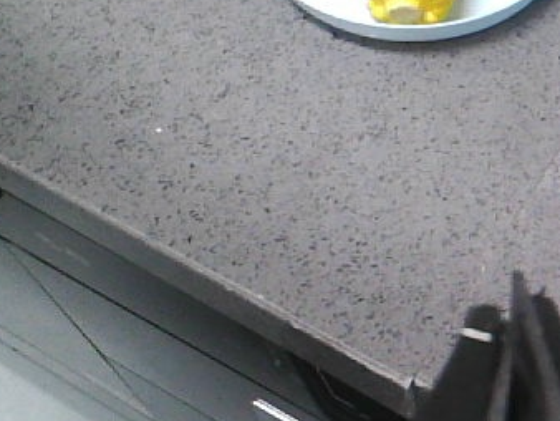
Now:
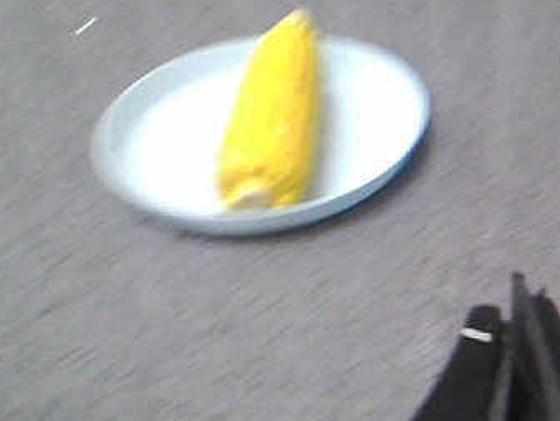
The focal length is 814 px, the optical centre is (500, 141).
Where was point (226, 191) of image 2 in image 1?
[374, 3]
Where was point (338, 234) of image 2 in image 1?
[484, 51]
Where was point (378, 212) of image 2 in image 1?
[523, 32]
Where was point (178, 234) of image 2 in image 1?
[334, 33]
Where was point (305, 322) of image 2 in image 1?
[453, 135]
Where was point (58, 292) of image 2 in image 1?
[228, 80]
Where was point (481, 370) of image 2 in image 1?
on the gripper
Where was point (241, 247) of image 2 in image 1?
[391, 54]
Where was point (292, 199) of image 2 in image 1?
[438, 16]
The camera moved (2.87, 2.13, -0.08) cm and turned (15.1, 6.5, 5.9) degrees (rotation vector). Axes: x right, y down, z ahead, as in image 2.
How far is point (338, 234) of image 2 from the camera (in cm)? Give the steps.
Match in image 1: (484, 51)
Lens distortion: small
With the camera's turn undone = (484, 51) rotated by (-15.1, -6.5, -5.9) degrees = (392, 274)
Parallax in x = 392 − 338 = 54 px
Pixels from centre = 392 − 500 = -108 px
Depth = (focal length × move right − pixels from centre × move ahead) / parallax = (814 × 2.87 − (-108) × (-0.08)) / 54 = (2336.18 − 8.64) / 54 = 2327.54 / 54 = 43.1 cm
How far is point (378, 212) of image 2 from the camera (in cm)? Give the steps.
Match in image 1: (523, 32)
Lens distortion: small
With the camera's turn undone = (523, 32) rotated by (-15.1, -6.5, -5.9) degrees = (430, 251)
Parallax in x = 430 − 378 = 52 px
Pixels from centre = 430 − 500 = -70 px
Depth = (focal length × move right − pixels from centre × move ahead) / parallax = (814 × 2.87 − (-70) × (-0.08)) / 52 = (2336.18 − 5.6) / 52 = 2330.58 / 52 = 44.8 cm
